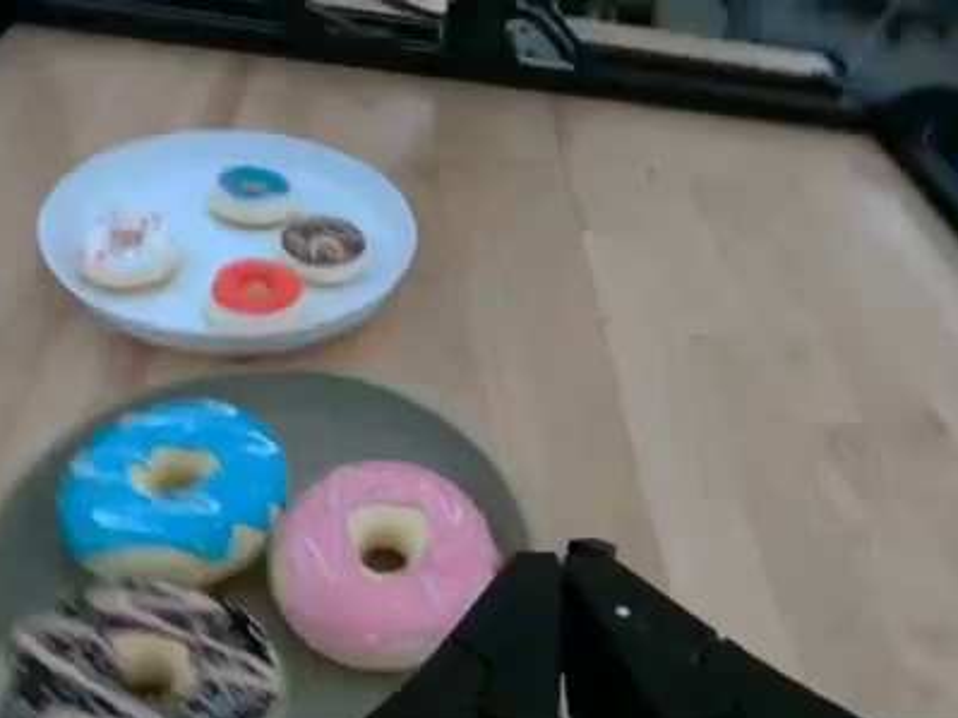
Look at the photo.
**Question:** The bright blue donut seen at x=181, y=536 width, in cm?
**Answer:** 7.9 cm

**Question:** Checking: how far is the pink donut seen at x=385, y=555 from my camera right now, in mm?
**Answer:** 283 mm

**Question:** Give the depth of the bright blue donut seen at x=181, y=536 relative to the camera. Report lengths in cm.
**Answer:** 26.0 cm

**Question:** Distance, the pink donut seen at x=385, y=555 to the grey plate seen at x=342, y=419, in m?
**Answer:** 0.082 m

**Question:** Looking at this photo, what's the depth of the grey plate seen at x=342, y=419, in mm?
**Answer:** 341 mm

